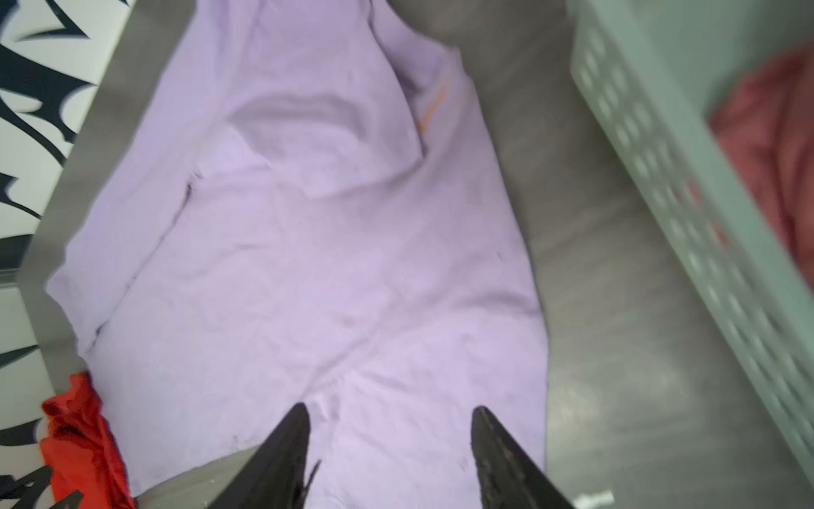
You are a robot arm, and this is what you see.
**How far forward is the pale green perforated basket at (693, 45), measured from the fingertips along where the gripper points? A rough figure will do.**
Roughly 0.08 meters.

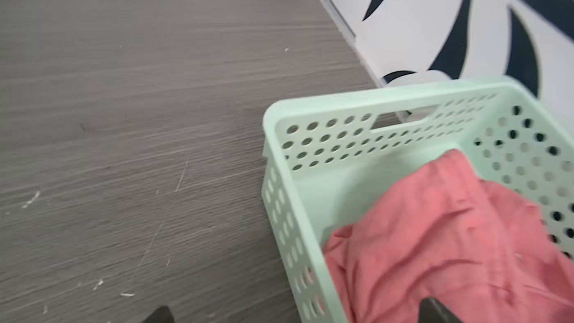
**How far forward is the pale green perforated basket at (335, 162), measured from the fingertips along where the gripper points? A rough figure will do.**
Roughly 0.14 meters.

